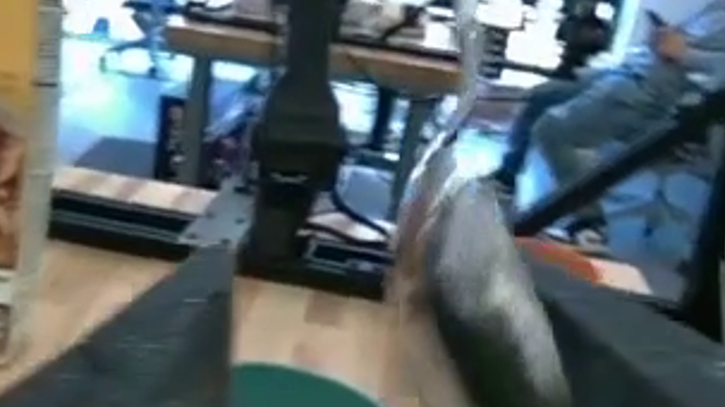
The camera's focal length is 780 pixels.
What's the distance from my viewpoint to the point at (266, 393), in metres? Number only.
0.419

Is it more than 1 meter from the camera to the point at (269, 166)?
No.

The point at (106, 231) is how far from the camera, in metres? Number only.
0.684

